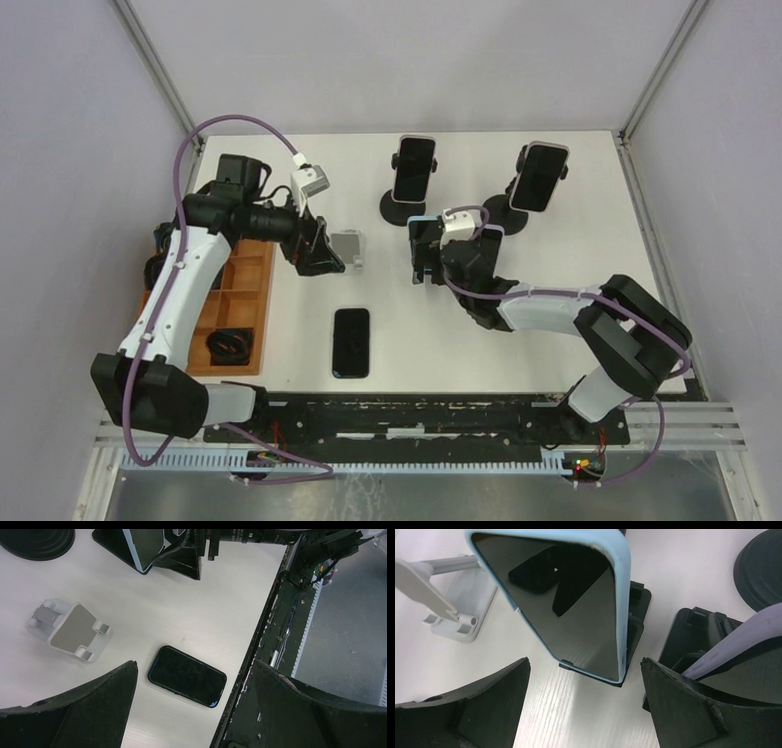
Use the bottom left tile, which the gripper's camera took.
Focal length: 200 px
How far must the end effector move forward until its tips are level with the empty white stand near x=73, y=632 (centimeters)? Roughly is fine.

That'd be 9 centimeters.

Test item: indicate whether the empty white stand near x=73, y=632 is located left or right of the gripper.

Should be left.

